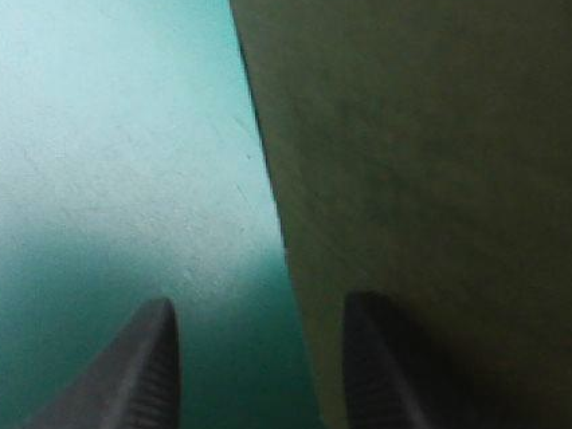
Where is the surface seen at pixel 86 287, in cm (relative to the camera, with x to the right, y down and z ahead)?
(-12.2, 4.5, 40.6)

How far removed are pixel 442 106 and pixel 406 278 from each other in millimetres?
35

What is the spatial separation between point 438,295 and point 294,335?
1.298 ft

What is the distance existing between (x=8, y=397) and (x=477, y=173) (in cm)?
33.2

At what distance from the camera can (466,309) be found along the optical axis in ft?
0.310

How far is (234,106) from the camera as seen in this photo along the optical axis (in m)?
0.577

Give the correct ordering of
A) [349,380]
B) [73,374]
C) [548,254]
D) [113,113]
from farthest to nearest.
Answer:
[113,113]
[73,374]
[349,380]
[548,254]

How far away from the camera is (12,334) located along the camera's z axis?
36.6 cm

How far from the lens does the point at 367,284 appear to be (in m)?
0.124

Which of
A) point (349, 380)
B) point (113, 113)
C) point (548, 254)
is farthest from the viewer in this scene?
point (113, 113)

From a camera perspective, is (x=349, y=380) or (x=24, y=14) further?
(x=24, y=14)

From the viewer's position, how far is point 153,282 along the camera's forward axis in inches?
17.21

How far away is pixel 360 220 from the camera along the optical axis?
11.6cm

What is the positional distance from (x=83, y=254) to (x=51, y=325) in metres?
0.052

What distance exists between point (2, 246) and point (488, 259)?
35.6 cm

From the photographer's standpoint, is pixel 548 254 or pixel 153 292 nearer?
pixel 548 254

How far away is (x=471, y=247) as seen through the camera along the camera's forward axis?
8.8cm

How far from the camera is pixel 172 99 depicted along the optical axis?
534 mm

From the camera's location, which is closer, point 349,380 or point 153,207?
point 349,380

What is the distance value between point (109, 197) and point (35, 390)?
0.139 m

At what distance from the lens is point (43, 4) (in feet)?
1.638

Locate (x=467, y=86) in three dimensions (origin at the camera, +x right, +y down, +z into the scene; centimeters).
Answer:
(2.1, -1.5, 7.7)

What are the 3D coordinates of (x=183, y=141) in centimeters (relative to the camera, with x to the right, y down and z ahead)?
(-8.1, -5.8, 51.8)
